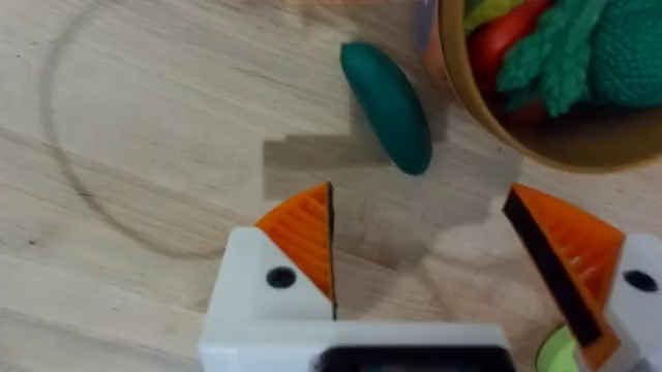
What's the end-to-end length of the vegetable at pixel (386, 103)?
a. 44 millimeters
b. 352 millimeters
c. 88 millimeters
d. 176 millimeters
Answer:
c.
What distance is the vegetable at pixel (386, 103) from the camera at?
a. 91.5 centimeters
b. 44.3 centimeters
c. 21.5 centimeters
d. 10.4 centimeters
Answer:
c.
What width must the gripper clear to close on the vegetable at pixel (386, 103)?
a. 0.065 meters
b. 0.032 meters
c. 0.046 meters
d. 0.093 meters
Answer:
b.
